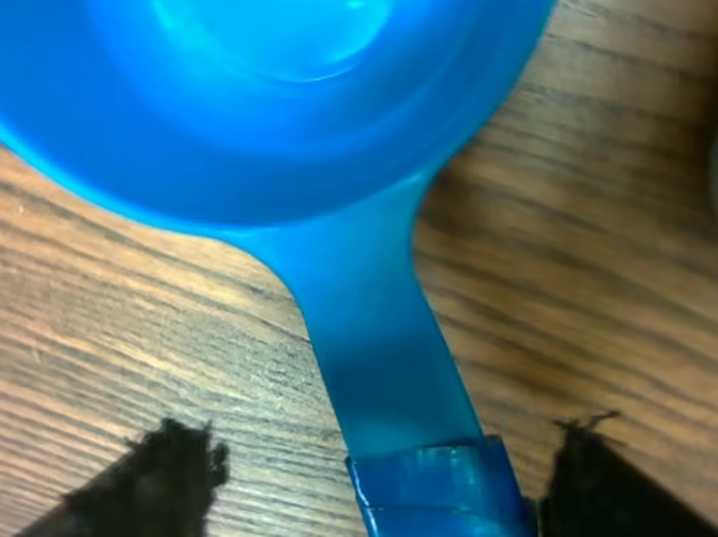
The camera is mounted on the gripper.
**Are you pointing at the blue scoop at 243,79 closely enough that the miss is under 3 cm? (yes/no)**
no

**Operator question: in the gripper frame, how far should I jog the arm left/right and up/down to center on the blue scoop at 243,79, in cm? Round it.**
3 cm to the left, 5 cm up

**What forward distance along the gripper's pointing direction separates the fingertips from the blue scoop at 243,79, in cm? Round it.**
4 cm

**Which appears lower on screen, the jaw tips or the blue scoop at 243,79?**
the jaw tips

